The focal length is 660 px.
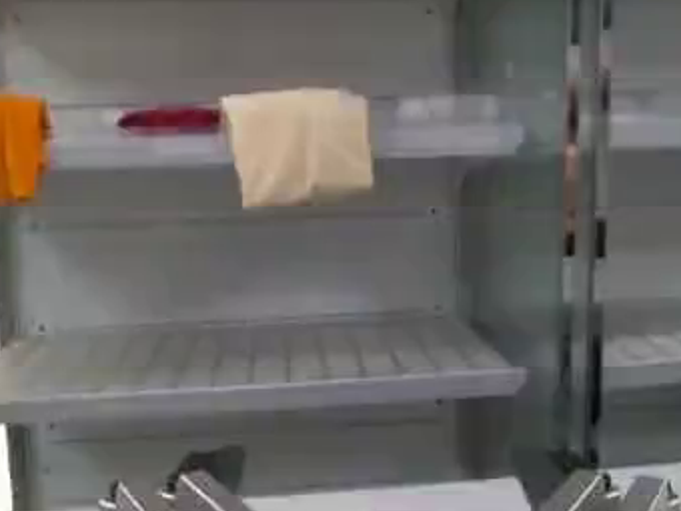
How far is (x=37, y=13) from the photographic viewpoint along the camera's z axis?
1.27 meters

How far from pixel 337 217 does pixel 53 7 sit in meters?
0.67

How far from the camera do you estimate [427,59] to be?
136.1 centimetres

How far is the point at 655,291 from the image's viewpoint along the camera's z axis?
141.2 cm

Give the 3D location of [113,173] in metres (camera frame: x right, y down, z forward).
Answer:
(-0.438, -0.156, 1.284)

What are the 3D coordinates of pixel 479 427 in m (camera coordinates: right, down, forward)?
(0.264, 0.327, 1.235)

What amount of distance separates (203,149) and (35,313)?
602 millimetres

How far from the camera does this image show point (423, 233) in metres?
1.35

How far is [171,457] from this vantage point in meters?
1.31

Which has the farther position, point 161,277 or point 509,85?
point 161,277

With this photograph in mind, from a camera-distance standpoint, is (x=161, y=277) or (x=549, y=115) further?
(x=161, y=277)

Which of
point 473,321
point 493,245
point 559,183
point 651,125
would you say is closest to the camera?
point 559,183

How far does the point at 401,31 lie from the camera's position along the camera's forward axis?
4.425 ft

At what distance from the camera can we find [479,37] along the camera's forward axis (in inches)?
47.96

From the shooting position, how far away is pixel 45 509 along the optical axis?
1.29 metres

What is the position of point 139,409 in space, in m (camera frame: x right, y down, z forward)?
(-0.294, 0.226, 0.953)

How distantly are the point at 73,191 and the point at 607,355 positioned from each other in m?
1.01

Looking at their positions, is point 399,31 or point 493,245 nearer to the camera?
point 493,245

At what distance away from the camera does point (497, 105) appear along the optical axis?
106.1 cm

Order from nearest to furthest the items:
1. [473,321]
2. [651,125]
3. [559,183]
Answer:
[559,183], [651,125], [473,321]

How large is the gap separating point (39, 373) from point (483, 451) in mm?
788

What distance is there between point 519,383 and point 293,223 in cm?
55.6

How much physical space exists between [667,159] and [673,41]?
242 mm
